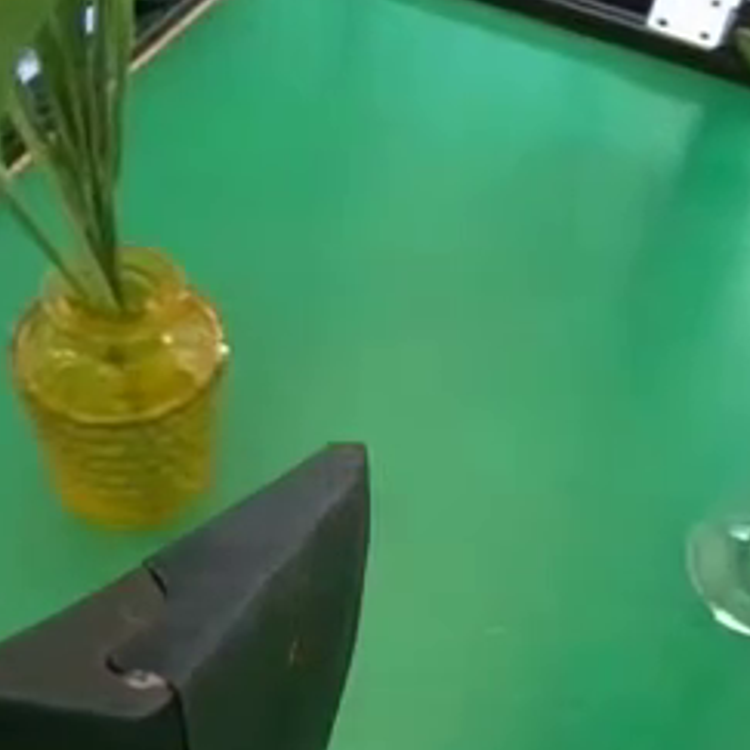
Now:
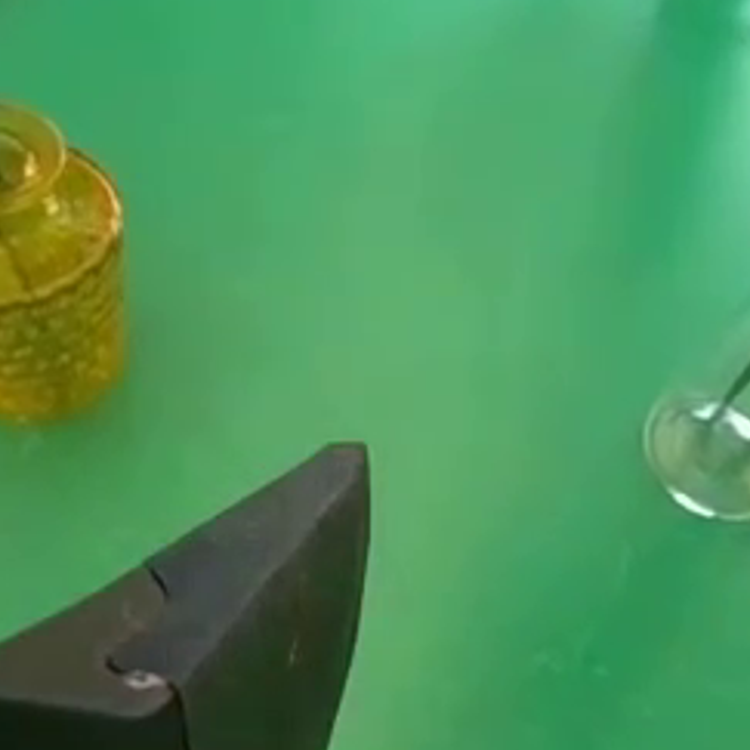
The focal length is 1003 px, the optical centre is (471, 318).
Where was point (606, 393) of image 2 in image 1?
[648, 515]
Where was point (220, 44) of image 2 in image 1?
[292, 183]
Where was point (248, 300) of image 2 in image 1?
[319, 420]
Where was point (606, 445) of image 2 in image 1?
[649, 565]
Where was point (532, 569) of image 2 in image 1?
[583, 681]
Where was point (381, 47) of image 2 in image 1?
[437, 189]
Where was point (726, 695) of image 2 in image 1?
out of view
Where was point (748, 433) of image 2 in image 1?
out of view
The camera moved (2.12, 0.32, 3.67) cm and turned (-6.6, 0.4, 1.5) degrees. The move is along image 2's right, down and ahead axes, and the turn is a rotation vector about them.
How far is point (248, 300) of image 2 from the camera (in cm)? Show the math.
In image 1: (319, 420)
Lens distortion: small
With the camera's turn undone = (319, 420) rotated by (6.6, -0.4, -1.5) degrees = (314, 308)
Parallax in x = 314 - 248 = 66 px
Pixels from centre = 314 - 471 = -157 px
Depth = (focal length · move right - pixels from centre · move ahead) / parallax = (1003 · 2.12 - (-157) · 3.67) / 66 = (2126.36 - (-576.19)) / 66 = 2702.55 / 66 = 40.9 cm
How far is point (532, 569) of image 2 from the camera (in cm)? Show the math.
In image 1: (583, 681)
Lens distortion: small
With the camera's turn undone = (583, 681) rotated by (6.6, -0.4, -1.5) degrees = (580, 552)
Parallax in x = 580 - 532 = 48 px
Pixels from centre = 580 - 471 = 109 px
Depth = (focal length · move right - pixels from centre · move ahead) / parallax = (1003 · 2.12 - 109 · 3.67) / 48 = (2126.36 - 400.03) / 48 = 1726.33 / 48 = 36.0 cm
